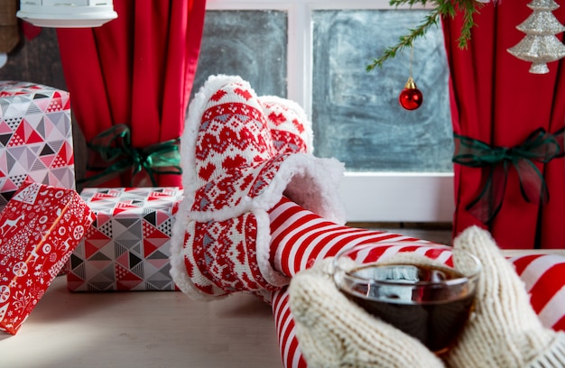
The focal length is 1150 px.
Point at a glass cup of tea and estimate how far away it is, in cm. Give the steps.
Pixel: (412, 287)
Endpoints: (333, 262), (472, 307)
Apparent span = √((472 - 333)² + (307 - 262)²) = 146 px
Physical span ≈ 10.9 cm
Distance from the camera = focal length · physical span / apparent span = 1150 · 10.9 / 146 = 85.9 cm
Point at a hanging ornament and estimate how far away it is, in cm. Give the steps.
Pixel: (411, 91)
Endpoints: (410, 109), (412, 45)
Apparent span = √((412 - 410)² + (109 - 45)²) = 64 px
Physical span ≈ 8.3 cm
Distance from the camera = focal length · physical span / apparent span = 1150 · 8.3 / 64 = 149.1 cm
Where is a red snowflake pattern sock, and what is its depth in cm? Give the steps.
Pixel: (241, 188)
Endpoints: (212, 298), (264, 97)
Apparent span = √((264 - 212)² + (298 - 97)²) = 208 px
Physical span ≈ 22.1 cm
Distance from the camera = focal length · physical span / apparent span = 1150 · 22.1 / 208 = 122.2 cm
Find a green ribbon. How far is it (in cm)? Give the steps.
Pixel: (502, 165)
Endpoints: (466, 207), (562, 149)
Apparent span = √((562 - 466)² + (207 - 149)²) = 112 px
Physical span ≈ 15.9 cm
Distance from the camera = focal length · physical span / apparent span = 1150 · 15.9 / 112 = 163.3 cm
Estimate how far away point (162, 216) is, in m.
1.304
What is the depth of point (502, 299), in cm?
86.7
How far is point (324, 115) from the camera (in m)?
1.737
